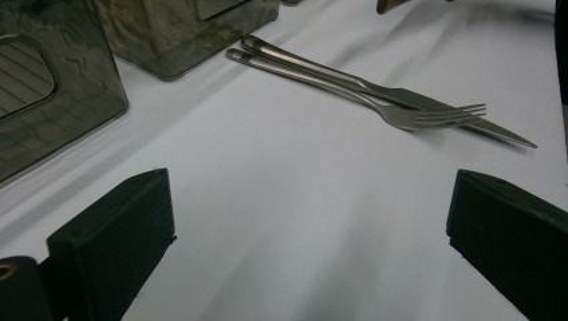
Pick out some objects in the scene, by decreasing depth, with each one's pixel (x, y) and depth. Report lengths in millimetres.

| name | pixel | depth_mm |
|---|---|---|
| silver metal knife | [401, 96] | 220 |
| silver metal fork | [401, 118] | 206 |
| transparent gray plastic container | [164, 38] | 187 |
| transparent gray plastic container | [60, 82] | 145 |

